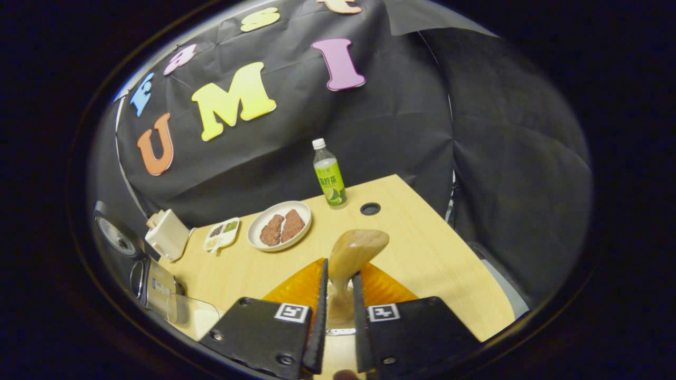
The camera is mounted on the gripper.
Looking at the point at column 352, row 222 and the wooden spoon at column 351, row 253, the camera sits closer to the wooden spoon at column 351, row 253.
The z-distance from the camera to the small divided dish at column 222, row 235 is 47 centimeters.
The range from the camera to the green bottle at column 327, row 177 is 43 centimeters.
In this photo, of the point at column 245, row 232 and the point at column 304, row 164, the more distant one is the point at column 304, row 164.
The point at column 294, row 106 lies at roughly 54 centimeters from the camera.
